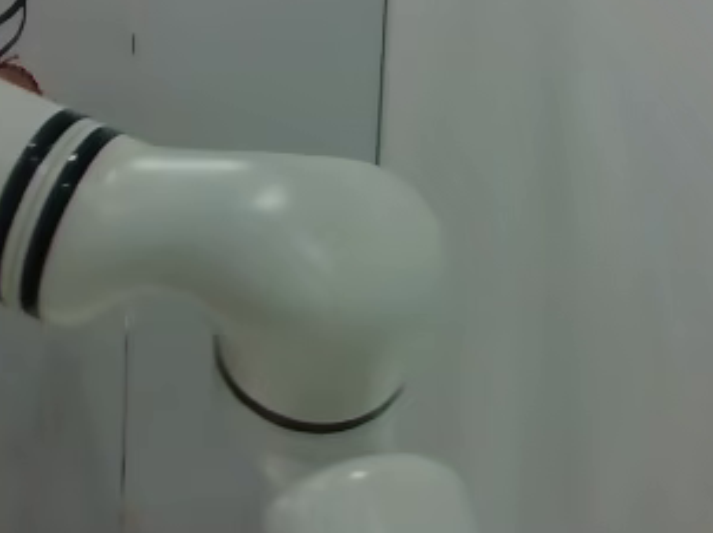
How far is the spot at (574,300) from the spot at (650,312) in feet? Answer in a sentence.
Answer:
The distance is about 0.5 feet.
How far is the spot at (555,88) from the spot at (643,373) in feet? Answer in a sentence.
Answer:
The distance is about 1.1 feet.
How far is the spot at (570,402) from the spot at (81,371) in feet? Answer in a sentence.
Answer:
The distance is about 2.5 feet.
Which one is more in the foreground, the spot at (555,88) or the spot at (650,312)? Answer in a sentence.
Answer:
The spot at (650,312) is closest.
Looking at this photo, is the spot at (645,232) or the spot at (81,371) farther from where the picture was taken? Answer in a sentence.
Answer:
It would be the spot at (81,371).
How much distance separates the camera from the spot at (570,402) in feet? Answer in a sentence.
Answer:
That's 4.7 feet.
